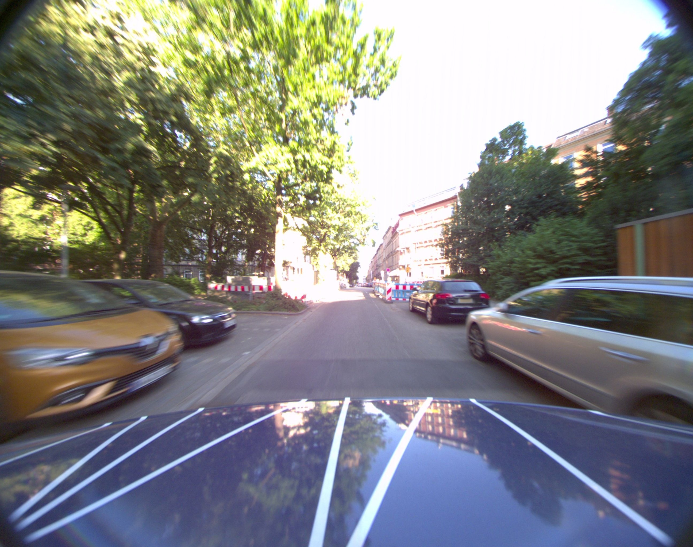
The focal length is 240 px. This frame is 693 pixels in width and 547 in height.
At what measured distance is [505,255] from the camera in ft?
42.9

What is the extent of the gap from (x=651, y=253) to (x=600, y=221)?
445cm

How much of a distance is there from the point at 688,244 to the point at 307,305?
12.2 metres

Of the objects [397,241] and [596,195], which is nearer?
[596,195]

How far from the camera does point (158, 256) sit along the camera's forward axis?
1609 cm

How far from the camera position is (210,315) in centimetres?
538

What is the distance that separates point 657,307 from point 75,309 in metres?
6.53

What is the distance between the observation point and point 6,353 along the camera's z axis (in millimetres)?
2236

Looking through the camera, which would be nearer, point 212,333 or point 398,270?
point 212,333

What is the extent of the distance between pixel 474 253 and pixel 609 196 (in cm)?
665

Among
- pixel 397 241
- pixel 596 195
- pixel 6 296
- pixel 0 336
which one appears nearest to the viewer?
pixel 0 336

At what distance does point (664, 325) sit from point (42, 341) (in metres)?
5.53

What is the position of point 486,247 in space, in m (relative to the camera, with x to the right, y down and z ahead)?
(8.80, -1.80, 15.42)

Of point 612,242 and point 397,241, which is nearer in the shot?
point 612,242

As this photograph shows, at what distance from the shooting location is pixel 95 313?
3.35 meters

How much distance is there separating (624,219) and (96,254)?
82.6 feet

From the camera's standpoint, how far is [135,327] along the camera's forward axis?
11.0ft

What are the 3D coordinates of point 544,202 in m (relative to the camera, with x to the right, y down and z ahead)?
(11.74, -4.38, 14.50)

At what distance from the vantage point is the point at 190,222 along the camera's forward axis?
20131mm

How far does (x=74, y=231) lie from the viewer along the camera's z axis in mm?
23860

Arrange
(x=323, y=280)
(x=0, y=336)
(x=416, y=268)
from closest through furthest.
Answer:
(x=0, y=336) → (x=323, y=280) → (x=416, y=268)

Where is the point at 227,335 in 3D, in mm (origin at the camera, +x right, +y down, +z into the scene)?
(-2752, 1356, 5583)

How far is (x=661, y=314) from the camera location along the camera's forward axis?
1881 millimetres
